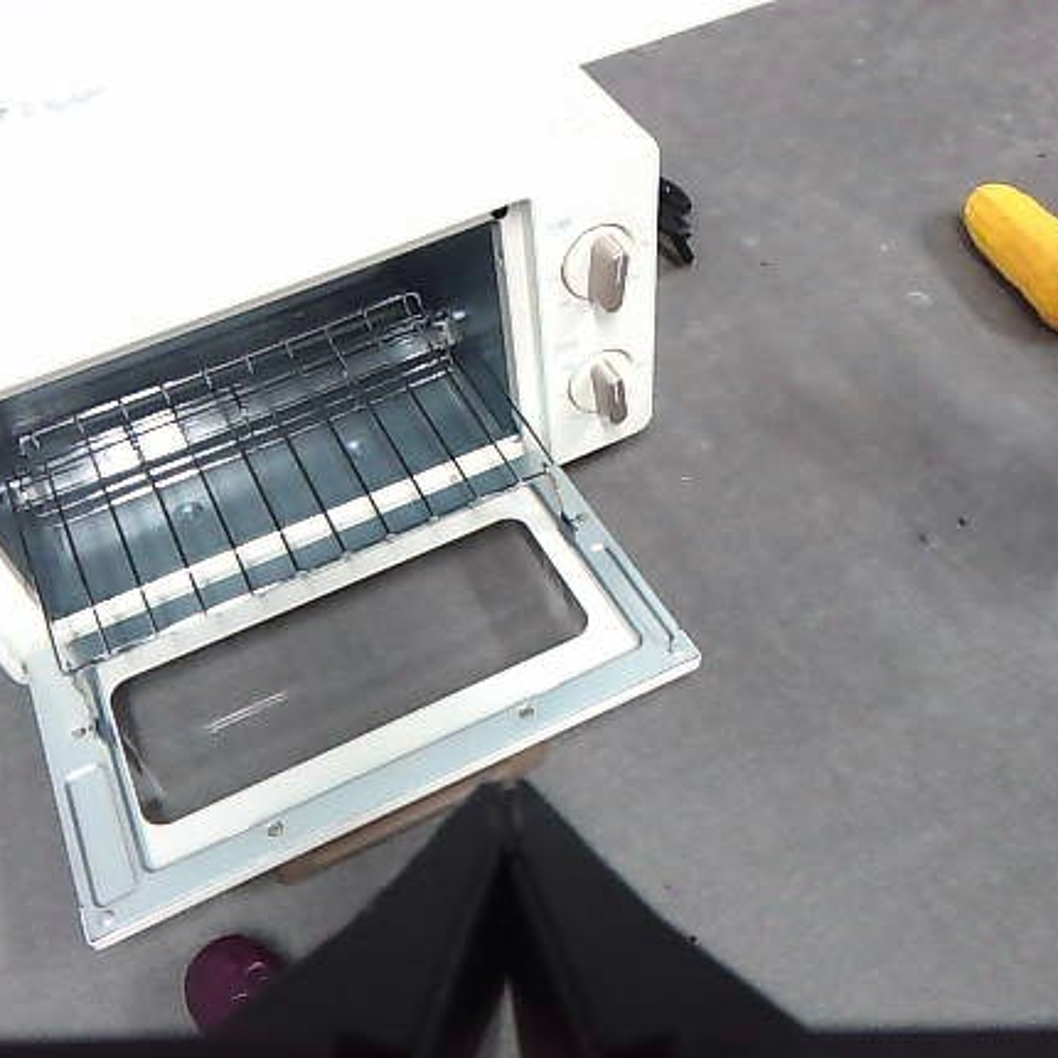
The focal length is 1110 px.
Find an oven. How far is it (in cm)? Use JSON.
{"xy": [230, 481], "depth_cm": 61.4}
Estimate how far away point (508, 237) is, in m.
0.486
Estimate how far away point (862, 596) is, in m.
0.579
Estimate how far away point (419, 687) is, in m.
0.572
